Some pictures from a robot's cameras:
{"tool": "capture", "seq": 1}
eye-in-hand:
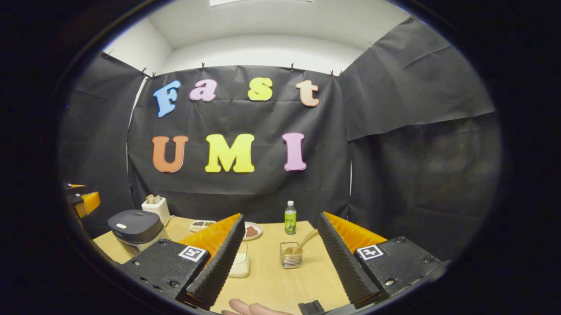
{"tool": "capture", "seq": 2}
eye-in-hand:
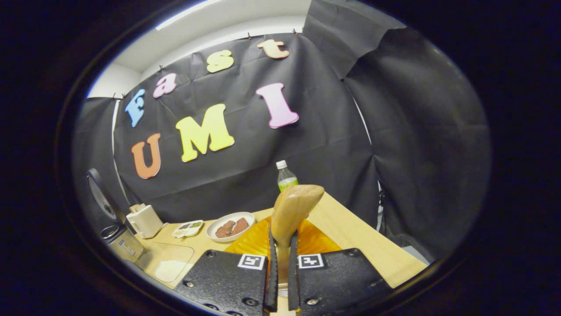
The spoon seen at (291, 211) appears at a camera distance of 9.2 cm.
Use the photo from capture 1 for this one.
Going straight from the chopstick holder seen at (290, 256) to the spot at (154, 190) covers 103.2 cm.
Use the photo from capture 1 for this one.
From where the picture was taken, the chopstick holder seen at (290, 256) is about 40.2 cm away.
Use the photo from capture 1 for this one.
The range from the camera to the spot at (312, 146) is 111.7 cm.
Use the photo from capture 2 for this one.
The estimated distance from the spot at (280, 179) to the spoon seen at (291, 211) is 33.3 cm.
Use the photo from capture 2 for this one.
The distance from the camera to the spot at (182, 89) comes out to 66.6 cm.
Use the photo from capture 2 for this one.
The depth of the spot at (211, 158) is 72.3 cm.
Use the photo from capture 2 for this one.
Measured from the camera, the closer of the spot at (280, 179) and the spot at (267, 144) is the spot at (280, 179).
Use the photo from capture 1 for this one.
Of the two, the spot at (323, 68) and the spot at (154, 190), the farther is the spot at (323, 68).
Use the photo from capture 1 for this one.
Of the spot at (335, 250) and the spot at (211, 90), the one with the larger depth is the spot at (211, 90).
